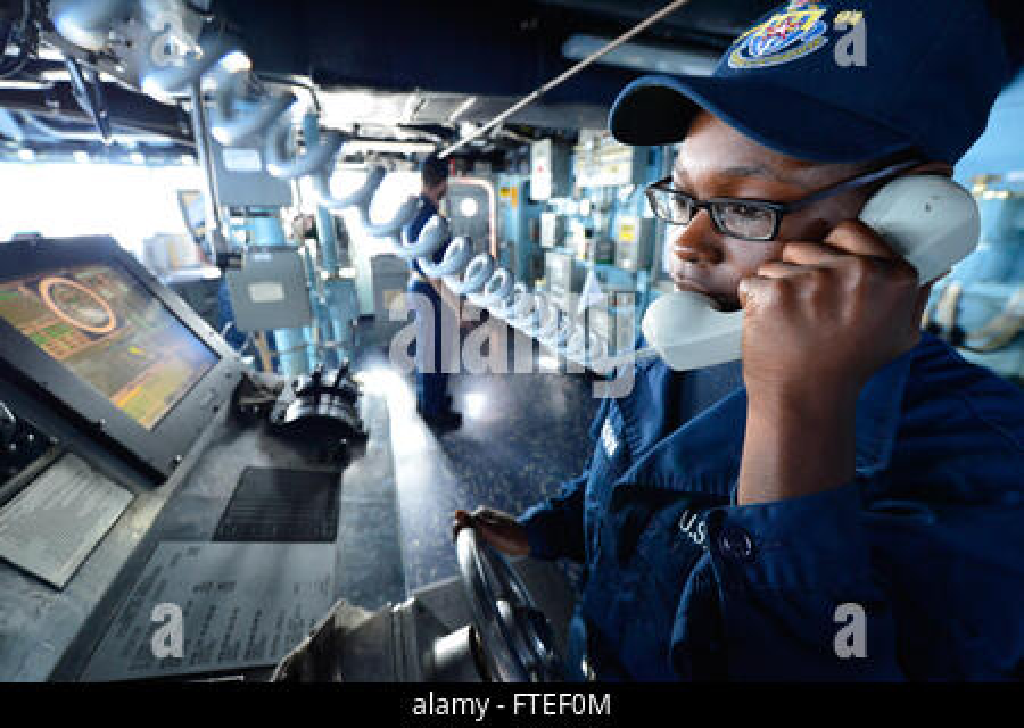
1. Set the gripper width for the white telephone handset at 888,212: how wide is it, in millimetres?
Roughly 57 millimetres
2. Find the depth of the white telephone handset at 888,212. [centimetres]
Roughly 29.3 centimetres
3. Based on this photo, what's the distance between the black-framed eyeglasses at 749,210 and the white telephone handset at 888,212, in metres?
Roughly 0.075 metres
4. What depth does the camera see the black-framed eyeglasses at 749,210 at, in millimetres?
Roughly 324 millimetres
